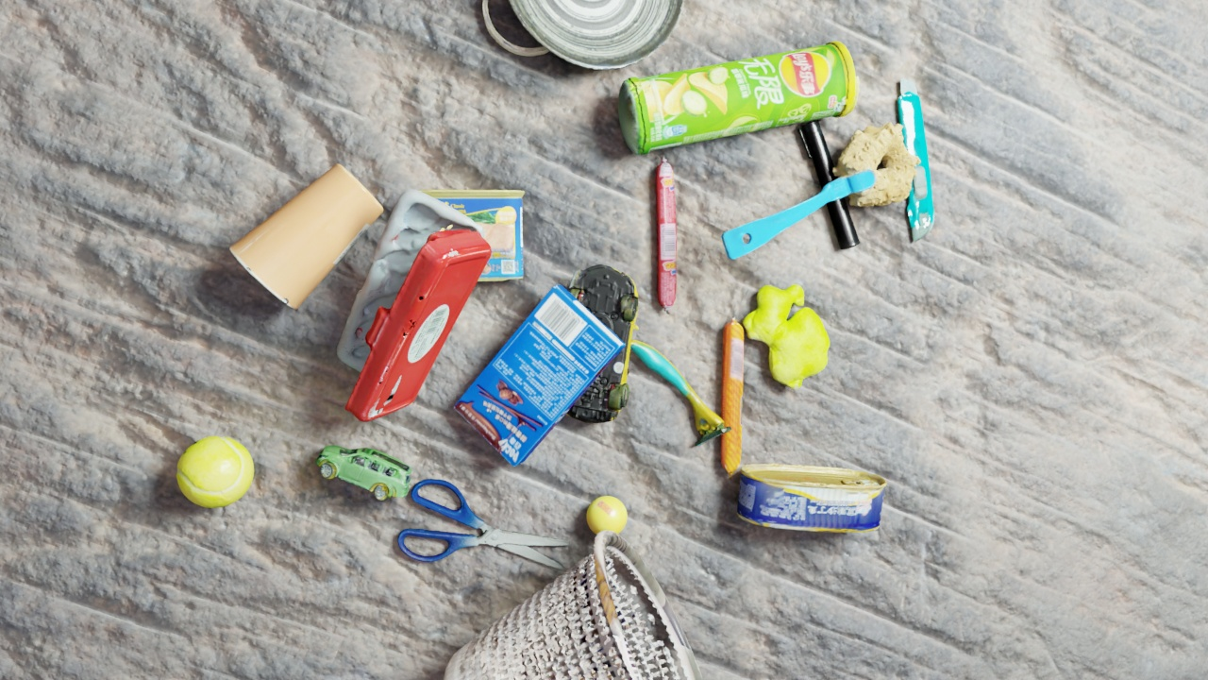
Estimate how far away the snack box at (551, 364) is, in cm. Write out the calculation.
Edges: (592, 312), (481, 435)
Physical size across the line of sight ≈ 15.6 cm
Size in pixels = √((592 − 481)² + (435 − 312)²) = 166 px
Focal length ≈ 870 px
Distance = focal length × physical size / size in pixels = 870 × 15.6 / 166 = 81.8 cm
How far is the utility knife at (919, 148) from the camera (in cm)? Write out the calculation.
Edges: (906, 79), (923, 237)
Physical size across the line of sight ≈ 16.2 cm
Size in pixels = √((923 − 906)² + (237 − 79)²) = 159 px
Distance = focal length × physical size / size in pixels = 870 × 16.2 / 159 = 88.6 cm
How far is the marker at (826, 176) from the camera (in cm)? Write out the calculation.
Edges: (808, 122), (851, 247)
Physical size across the line of sight ≈ 13.3 cm
Size in pixels = √((851 − 808)² + (247 − 122)²) = 132 px
Distance = focal length × physical size / size in pixels = 870 × 13.3 / 132 = 87.7 cm
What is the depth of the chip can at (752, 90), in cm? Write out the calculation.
Edges: (618, 121), (857, 78)
Physical size across the line of sight ≈ 23.0 cm
Size in pixels = √((857 − 618)² + (121 − 78)²) = 243 px
Distance = focal length × physical size / size in pixels = 870 × 23.0 / 243 = 82.3 cm
